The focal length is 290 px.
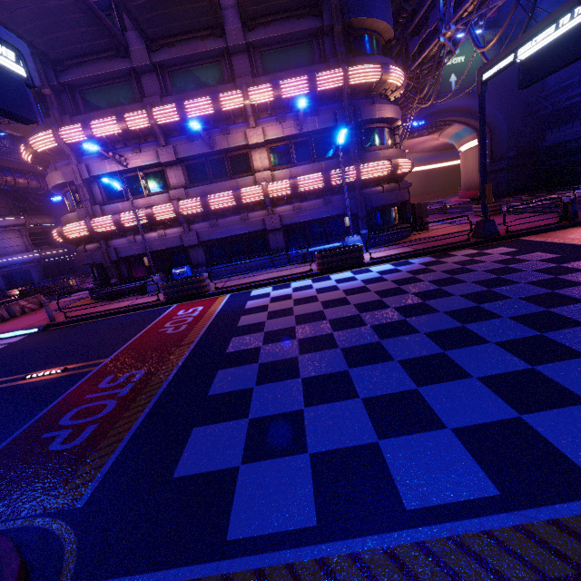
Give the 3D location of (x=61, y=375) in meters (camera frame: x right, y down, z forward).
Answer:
(-6.31, 2.34, 8.00)

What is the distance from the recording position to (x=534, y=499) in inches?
108

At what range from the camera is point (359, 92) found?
1582 centimetres

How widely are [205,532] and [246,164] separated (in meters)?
17.2

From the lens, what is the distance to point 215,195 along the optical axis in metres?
16.0

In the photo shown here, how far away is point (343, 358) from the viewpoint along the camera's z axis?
5.95 metres

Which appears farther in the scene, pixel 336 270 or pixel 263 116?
pixel 263 116

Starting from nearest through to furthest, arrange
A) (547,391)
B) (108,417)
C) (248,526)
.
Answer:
(248,526)
(547,391)
(108,417)

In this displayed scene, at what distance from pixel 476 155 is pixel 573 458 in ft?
172

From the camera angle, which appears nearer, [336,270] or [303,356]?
[303,356]

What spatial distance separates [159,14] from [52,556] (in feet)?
61.7

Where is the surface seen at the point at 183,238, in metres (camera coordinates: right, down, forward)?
(-6.31, -3.09, 17.17)

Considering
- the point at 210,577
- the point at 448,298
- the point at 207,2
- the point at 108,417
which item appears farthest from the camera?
the point at 207,2

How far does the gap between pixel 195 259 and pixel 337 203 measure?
9.23 m

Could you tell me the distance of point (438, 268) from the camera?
11.1 m

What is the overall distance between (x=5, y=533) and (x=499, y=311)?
9.09m

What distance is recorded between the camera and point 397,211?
1938cm

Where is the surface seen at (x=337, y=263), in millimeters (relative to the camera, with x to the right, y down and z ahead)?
(2213, -1268, 13750)

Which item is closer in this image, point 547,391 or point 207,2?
point 547,391

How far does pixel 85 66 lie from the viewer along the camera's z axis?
1507cm

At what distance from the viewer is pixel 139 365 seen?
25.0 feet

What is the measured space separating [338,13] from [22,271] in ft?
146

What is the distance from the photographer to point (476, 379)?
4527 mm
